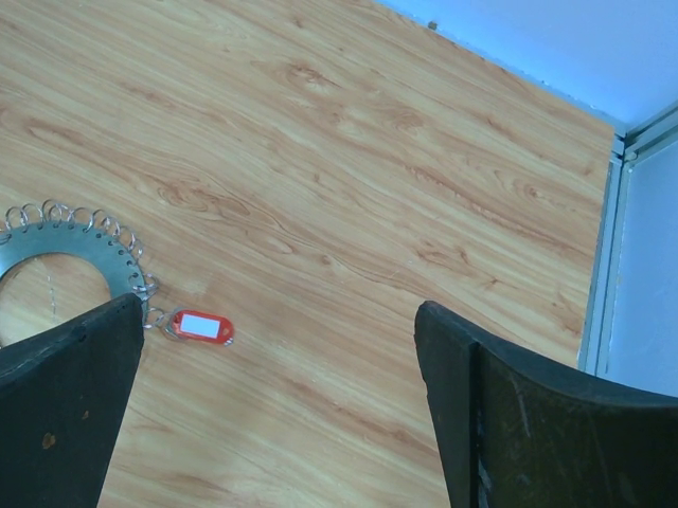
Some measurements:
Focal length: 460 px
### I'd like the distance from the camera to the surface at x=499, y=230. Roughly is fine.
0.48 m

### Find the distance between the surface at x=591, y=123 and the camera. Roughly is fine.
0.58 m

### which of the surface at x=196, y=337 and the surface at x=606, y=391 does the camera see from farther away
the surface at x=196, y=337

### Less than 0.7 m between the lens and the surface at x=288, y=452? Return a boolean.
true

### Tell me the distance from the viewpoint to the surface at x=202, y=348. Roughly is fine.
0.35 m

